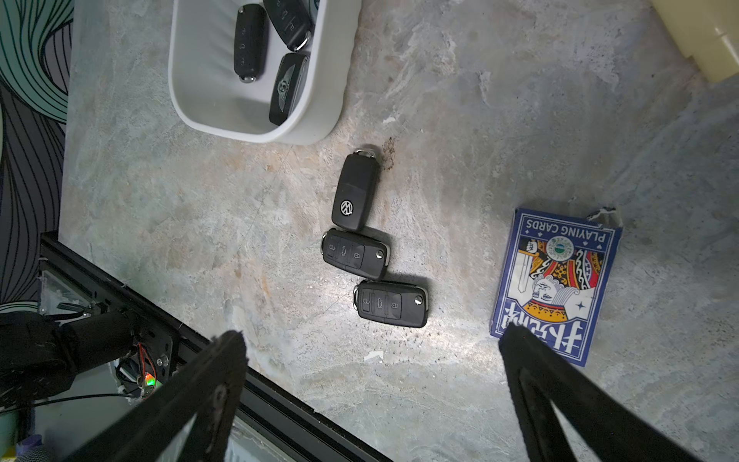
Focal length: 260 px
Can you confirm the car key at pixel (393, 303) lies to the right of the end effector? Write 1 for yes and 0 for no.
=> 1
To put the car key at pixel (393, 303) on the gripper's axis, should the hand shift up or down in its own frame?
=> down
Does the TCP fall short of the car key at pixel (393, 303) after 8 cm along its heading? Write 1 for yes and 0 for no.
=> 1
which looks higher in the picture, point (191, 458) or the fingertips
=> the fingertips
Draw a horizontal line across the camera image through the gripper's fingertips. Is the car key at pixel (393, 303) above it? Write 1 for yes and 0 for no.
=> 1
